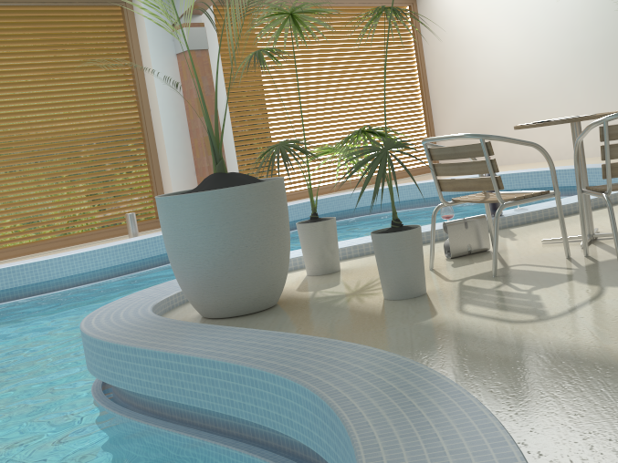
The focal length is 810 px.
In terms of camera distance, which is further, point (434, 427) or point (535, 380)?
point (535, 380)

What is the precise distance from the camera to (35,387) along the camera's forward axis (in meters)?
4.35

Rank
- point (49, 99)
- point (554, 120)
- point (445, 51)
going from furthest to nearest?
point (445, 51), point (49, 99), point (554, 120)

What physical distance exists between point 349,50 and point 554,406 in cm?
1137

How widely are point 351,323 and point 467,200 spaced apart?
4.21 feet

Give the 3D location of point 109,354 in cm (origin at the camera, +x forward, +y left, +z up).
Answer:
(357, 86, -53)

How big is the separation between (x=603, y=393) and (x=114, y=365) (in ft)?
7.00

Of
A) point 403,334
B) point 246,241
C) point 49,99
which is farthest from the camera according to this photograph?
point 49,99

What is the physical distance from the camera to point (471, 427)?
1895mm

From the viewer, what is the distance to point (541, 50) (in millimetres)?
11937

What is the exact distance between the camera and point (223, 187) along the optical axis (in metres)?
3.95

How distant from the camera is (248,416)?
2838mm

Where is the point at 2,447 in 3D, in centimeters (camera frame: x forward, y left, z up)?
(343, 126, -89)

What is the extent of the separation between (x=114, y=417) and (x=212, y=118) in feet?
23.7

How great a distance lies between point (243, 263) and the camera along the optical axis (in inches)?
154

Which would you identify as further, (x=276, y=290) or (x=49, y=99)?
(x=49, y=99)

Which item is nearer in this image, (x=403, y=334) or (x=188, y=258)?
(x=403, y=334)

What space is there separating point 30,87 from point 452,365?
27.2 ft

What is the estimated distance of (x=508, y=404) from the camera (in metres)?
2.24

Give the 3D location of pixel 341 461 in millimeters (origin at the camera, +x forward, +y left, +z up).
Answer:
(2198, -89, -619)

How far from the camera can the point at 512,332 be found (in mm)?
2958

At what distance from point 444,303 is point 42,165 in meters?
7.41

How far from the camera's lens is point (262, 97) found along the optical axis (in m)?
11.9
